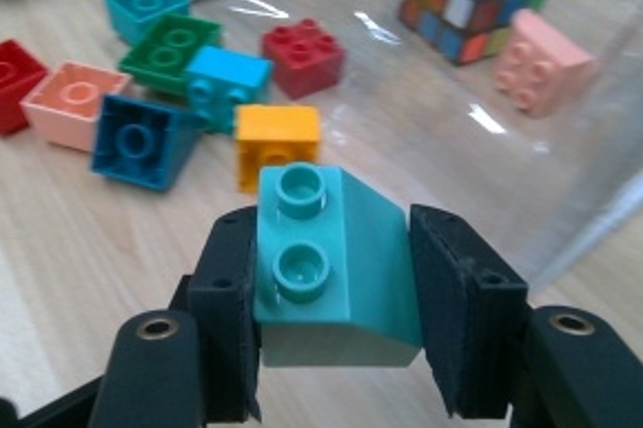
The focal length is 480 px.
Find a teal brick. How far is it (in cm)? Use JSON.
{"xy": [333, 282], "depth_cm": 8.4}
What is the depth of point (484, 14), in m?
0.247
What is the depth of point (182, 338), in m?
0.065
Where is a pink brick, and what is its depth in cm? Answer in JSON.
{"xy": [546, 69], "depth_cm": 22.7}
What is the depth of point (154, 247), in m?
0.184
